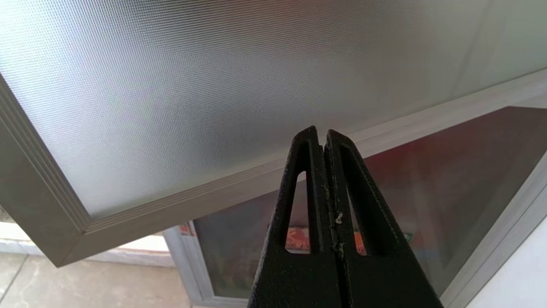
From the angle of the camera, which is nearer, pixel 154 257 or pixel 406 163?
pixel 406 163

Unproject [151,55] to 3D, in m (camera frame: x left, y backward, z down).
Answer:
(0.072, -0.228, -0.059)

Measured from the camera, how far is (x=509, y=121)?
0.48 metres

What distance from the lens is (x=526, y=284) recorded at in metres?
0.65

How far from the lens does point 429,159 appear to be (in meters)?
0.55

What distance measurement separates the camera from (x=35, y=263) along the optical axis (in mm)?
1305

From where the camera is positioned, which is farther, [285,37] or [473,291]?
[473,291]

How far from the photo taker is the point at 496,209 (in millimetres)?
609

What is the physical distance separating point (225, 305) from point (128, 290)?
1.256 feet

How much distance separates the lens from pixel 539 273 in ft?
2.03

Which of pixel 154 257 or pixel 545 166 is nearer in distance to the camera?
pixel 545 166

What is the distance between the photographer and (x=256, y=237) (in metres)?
0.78

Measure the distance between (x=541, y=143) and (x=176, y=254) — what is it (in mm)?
716

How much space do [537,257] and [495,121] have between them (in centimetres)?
31.1

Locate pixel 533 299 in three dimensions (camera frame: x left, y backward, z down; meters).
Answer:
(-0.446, -0.631, 0.250)

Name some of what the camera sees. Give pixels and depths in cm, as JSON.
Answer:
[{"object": "frosted door", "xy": [205, 56], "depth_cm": 23.0}]

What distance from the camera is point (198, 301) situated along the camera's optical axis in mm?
1033

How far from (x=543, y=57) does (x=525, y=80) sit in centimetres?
2.6
